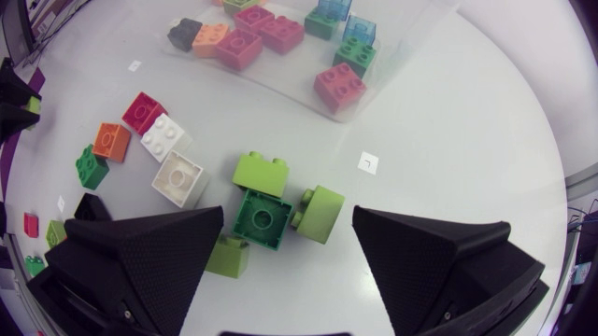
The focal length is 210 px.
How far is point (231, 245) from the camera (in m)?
0.114
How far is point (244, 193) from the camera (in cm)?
15.3
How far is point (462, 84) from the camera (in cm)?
20.3
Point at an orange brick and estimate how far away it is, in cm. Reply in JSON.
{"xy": [110, 140], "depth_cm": 14.1}
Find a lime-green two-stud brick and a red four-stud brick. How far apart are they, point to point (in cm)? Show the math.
Lime-green two-stud brick: pixel (262, 173), depth: about 12.7 cm
Red four-stud brick: pixel (338, 86), depth: about 12.7 cm
Offset across the image: about 7.2 cm
Depth offset = 12.7 - 12.7 = 0.0 cm
Total distance = sqrt(offset across the image^2 + depth offset^2) = sqrt(7.2^2 + 0.0^2) = 7.2 cm
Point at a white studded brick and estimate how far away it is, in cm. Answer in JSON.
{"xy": [168, 135], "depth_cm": 14.3}
